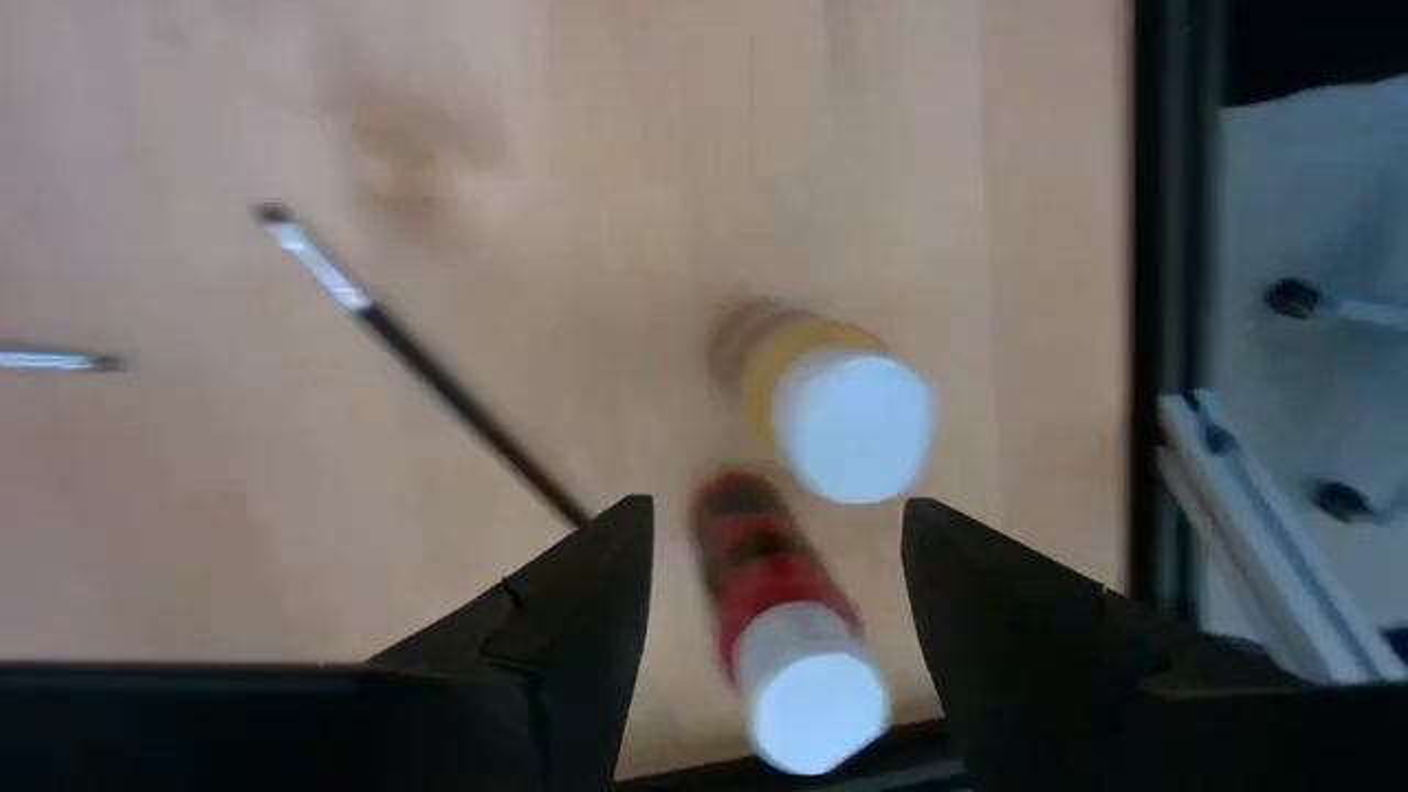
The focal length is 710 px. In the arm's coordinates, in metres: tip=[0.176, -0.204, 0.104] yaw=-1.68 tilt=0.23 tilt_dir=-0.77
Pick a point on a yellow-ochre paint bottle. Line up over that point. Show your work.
Yellow-ochre paint bottle: pixel (839, 403)
Where the gripper would land: (691, 404)
Error right in the picture: about 0.015 m
Error up in the picture: about 0.016 m
Picture right, in the arm's axes = (cos(yaw), sin(yaw)) = (cos(-1.68), sin(-1.68)) = (-0.109, -0.994)
Picture up, in the arm's axes = (-sin(yaw), cos(yaw)) = (0.994, -0.109)
Move = error right * picture right + error up * picture up = 0.015 * (-0.109, -0.994) + 0.016 * (0.994, -0.109) = (0.014, -0.017) m
New position = tip + move = (0.176, -0.204) + (0.014, -0.017) = (0.190, -0.221) m
Distance to move = sqrt(0.014^2 + (-0.017)^2) = 0.022 m
Lined up already (within 0.02 m)? 0.022 >= 0.02, so no
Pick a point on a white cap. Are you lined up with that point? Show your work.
White cap: pixel (808, 678)
Where the gripper would land: (691, 404)
Error right in the picture: about 0.011 m
Error up in the picture: about -0.038 m
Picture right, in the arm's axes = (cos(yaw), sin(yaw)) = (cos(-1.68), sin(-1.68)) = (-0.109, -0.994)
Picture up, in the arm's axes = (-sin(yaw), cos(yaw)) = (0.994, -0.109)
Move = error right * picture right + error up * picture up = 0.011 * (-0.109, -0.994) + (-0.038) * (0.994, -0.109) = (-0.039, -0.007) m
New position = tip + move = (0.176, -0.204) + (-0.039, -0.007) = (0.137, -0.211) m
Distance to move = sqrt((-0.039)^2 + (-0.007)^2) = 0.040 m
Lined up (within 0.02 m)? 0.040 >= 0.02, so no
